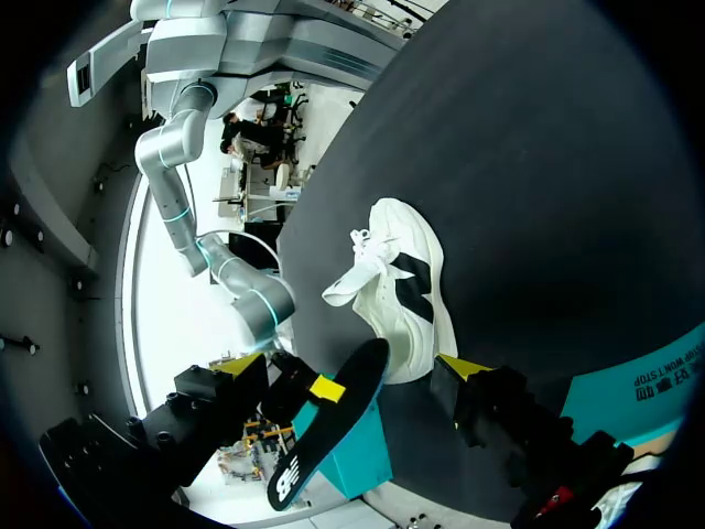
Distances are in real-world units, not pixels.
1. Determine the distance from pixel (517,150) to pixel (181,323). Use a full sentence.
The estimated distance from pixel (181,323) to pixel (517,150) is 135.7 in.
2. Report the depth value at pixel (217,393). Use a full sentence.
The camera is separated from pixel (217,393) by 2.4 in.
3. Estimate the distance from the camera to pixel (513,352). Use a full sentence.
The estimated depth of pixel (513,352) from the camera is 9.0 in.
